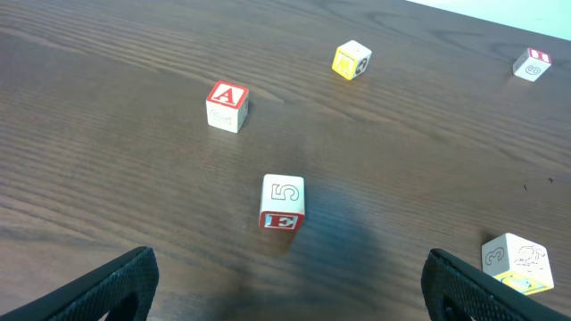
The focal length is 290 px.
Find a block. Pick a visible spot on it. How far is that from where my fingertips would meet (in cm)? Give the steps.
Where the fingertips would meet: at (284, 263), depth ≈ 9.5 cm
Block: at (282, 206), depth ≈ 19.8 cm
Ahead = object depth - fingertip depth = 19.8 - 9.5 = 10.3 cm
Right of the fingertips ≈ -0.3 cm
Down from the fingertips ≈ -0.3 cm
Total distance = √(ahead² + right² + down²) = √(10.3² + (-0.3)² + (-0.3)²) = 10.3 cm
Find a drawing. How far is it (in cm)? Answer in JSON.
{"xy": [532, 254], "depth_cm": 20.7}
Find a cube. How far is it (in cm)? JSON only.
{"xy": [514, 257], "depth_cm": 20.4}
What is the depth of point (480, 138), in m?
0.320
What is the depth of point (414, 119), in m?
0.323
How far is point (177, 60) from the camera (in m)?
0.323
